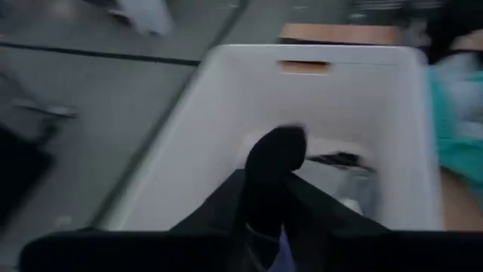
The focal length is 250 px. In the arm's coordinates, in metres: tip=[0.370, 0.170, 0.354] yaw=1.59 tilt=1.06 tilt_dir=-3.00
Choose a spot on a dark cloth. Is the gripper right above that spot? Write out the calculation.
Dark cloth: pixel (272, 177)
Where the gripper would land: (266, 181)
Error right in the image ≈ 0.005 m
Error up in the image ≈ -0.006 m
Image right, in the arm's axes = (cos(yaw), sin(yaw)) = (cos(1.59), sin(1.59)) = (-0.019, 1.000)
Image up, in the arm's axes = (-sin(yaw), cos(yaw)) = (-1.000, -0.019)
Move = error right * image right + error up * image up = 0.005 * (-0.019, 1.000) + (-0.006) * (-1.000, -0.019) = (0.006, 0.005) m
Target = tip + move = (0.370, 0.170) + (0.006, 0.005) = (0.376, 0.175) m
Distance to move = sqrt(0.006^2 + 0.005^2) = 0.008 m
Lined up (within 0.02 m)? 0.008 < 0.02, so yes
